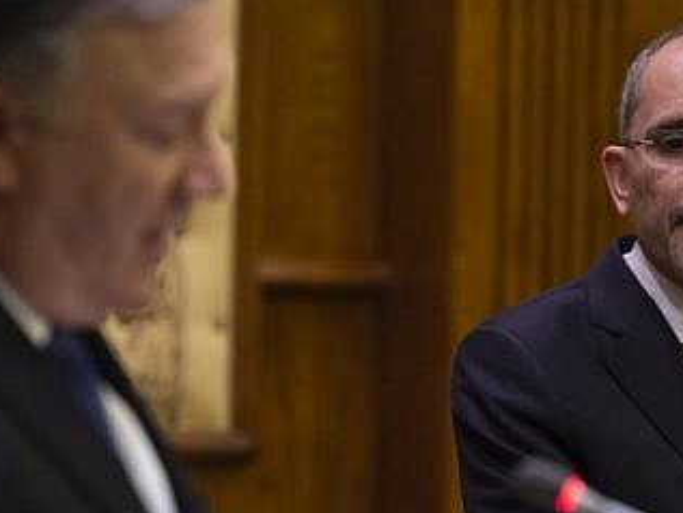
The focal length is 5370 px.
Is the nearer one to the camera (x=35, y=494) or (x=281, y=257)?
(x=35, y=494)

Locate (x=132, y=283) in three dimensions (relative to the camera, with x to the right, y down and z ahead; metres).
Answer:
(-0.15, 0.02, 3.86)

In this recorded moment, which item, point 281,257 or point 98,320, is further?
point 281,257

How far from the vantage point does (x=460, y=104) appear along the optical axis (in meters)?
9.86

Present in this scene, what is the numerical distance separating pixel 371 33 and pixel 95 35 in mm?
6343

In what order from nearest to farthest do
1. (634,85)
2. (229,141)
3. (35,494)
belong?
(35,494) → (634,85) → (229,141)

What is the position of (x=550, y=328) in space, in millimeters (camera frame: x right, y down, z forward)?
(237, 82, 6099)

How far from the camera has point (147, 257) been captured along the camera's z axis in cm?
386

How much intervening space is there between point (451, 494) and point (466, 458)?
3.76 meters

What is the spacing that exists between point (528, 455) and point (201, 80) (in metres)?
2.12

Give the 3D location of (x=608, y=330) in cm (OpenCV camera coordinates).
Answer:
(30, 8, 610)

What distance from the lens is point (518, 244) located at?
394 inches

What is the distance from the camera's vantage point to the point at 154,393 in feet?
31.4

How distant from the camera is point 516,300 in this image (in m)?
9.98

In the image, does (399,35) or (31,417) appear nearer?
(31,417)

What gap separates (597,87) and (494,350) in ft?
13.6

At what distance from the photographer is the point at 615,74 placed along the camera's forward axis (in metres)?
10.2

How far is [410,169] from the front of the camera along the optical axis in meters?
9.98

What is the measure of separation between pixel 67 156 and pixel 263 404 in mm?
6158

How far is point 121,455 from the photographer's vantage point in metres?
3.94

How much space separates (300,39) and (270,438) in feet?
2.41

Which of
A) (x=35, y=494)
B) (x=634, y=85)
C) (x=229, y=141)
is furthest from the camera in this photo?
(x=229, y=141)

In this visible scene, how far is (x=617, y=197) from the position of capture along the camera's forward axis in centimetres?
646
